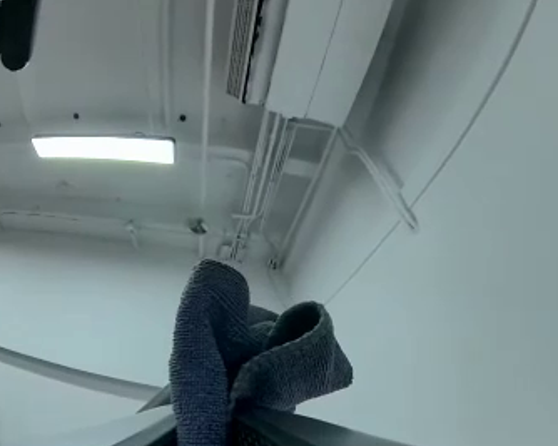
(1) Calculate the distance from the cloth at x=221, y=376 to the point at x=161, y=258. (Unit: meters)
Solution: 2.97 m.
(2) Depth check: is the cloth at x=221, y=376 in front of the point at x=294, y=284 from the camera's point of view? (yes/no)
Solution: Yes.
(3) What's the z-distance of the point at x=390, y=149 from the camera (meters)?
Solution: 1.54 m.
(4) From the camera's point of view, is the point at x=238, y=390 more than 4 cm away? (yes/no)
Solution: Yes.
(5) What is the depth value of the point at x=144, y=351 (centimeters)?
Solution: 198 cm.
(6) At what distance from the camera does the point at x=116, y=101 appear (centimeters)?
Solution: 193 cm.
